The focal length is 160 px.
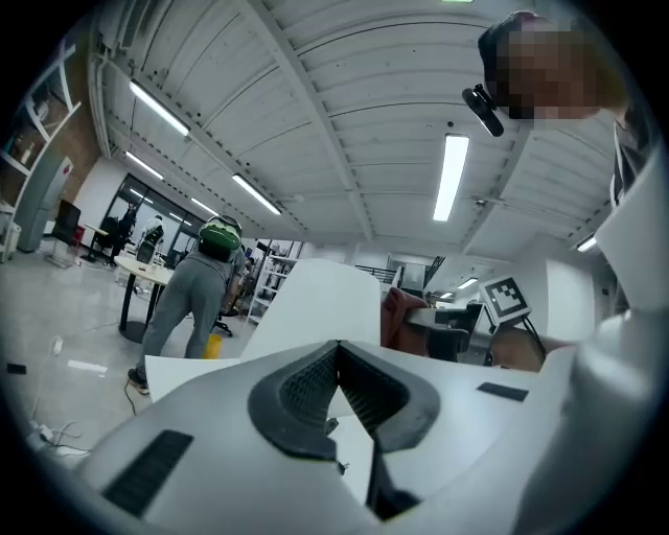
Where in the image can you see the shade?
(314, 303)

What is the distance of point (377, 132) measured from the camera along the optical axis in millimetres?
1414

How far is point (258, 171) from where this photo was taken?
2515 millimetres

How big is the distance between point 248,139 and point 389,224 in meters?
2.880

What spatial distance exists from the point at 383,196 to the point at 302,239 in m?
2.717

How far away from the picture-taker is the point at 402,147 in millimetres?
1495

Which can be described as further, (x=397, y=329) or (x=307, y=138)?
(x=307, y=138)

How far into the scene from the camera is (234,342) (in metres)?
2.175

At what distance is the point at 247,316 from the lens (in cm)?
397.4

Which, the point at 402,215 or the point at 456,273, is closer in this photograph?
the point at 402,215

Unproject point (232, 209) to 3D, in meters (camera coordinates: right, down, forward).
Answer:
(-3.051, -1.637, 4.120)

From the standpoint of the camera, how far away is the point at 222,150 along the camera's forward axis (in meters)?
2.031

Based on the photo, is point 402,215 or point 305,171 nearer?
point 305,171

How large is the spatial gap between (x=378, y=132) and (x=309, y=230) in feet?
10.590

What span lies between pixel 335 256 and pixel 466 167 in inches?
165.45

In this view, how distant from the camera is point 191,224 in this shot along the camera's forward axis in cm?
412.8

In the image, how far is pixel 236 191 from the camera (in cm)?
322.7

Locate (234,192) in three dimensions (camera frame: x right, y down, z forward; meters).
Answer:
(-2.420, -1.731, 3.272)
